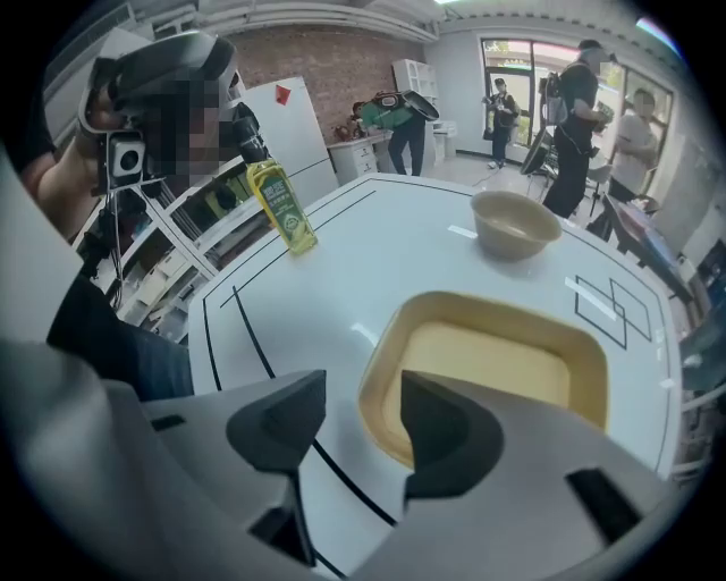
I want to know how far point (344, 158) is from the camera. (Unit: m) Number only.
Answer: 1.826
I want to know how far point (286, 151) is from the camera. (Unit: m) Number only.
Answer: 1.206
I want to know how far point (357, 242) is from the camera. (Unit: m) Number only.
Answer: 0.261
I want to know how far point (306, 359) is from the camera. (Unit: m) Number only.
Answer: 0.163
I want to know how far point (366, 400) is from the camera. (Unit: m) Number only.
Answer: 0.104
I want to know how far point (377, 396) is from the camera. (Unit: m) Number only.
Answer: 0.115
